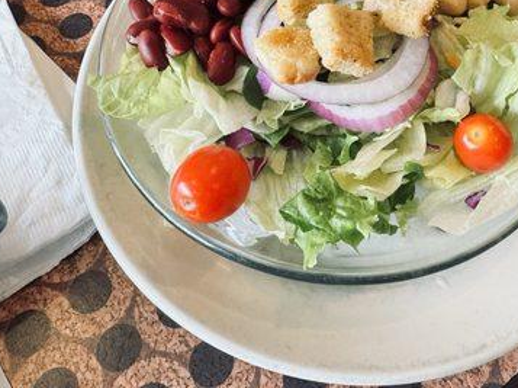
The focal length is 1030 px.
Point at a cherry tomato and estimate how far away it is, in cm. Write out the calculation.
Location: (209, 183)
Endpoints: (176, 211), (244, 159)
Size in the image = √((244 − 176)² + (211 − 159)²) = 86 px
Physical size ≈ 3.6 cm
Distance = focal length × physical size ÷ size in the image = 1030 × 3.6 ÷ 86 = 43.1 cm
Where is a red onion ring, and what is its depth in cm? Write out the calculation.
Location: (385, 108)
Endpoints: (333, 122), (434, 83)
Size in the image = √((434 − 333)² + (122 − 83)²) = 108 px
Physical size ≈ 4.8 cm
Distance = focal length × physical size ÷ size in the image = 1030 × 4.8 ÷ 108 = 45.8 cm
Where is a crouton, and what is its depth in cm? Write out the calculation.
Location: (344, 38)
Endpoints: (319, 6), (369, 71)
Size in the image = √((369 − 319)² + (71 − 6)²) = 82 px
Physical size ≈ 3.6 cm
Distance = focal length × physical size ÷ size in the image = 1030 × 3.6 ÷ 82 = 45.2 cm
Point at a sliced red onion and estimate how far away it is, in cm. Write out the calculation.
Location: (372, 82)
Endpoints: (289, 92), (427, 58)
Size in the image = √((427 − 289)² + (92 − 58)²) = 142 px
Physical size ≈ 6.3 cm
Distance = focal length × physical size ÷ size in the image = 1030 × 6.3 ÷ 142 = 45.7 cm
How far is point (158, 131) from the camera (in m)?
0.47
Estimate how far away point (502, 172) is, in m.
0.46
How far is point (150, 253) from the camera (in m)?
0.46
